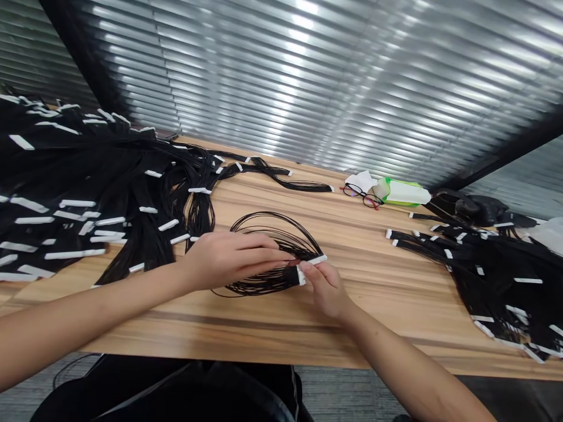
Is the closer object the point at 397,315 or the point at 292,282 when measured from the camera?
the point at 292,282

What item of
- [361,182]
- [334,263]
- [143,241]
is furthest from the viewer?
[361,182]

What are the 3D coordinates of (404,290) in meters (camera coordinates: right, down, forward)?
(0.237, 0.202, 0.346)

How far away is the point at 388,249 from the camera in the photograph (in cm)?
40.9

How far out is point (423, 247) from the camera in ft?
1.423

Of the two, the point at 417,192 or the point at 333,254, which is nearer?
the point at 333,254

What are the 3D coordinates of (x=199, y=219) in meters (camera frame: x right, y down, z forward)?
(-0.156, 0.020, 0.359)

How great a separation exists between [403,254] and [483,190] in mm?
641

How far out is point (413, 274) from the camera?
377 millimetres

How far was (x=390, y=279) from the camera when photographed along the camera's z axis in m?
0.356

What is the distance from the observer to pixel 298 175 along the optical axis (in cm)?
53.1

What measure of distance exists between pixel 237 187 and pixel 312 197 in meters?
0.193

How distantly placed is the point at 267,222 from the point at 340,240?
0.222 m

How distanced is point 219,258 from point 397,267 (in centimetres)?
37.4

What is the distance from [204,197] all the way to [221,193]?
0.151 feet

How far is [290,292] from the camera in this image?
302 mm

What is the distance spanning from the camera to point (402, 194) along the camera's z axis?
0.503m

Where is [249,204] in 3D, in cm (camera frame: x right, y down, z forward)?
(-7.1, -2.1, 42.2)

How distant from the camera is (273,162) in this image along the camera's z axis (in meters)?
0.543

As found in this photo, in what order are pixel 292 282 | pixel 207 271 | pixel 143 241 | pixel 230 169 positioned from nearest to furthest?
1. pixel 207 271
2. pixel 292 282
3. pixel 143 241
4. pixel 230 169

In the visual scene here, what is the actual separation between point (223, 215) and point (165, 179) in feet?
0.494

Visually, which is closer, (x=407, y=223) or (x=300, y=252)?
(x=300, y=252)

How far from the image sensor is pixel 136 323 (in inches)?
9.44
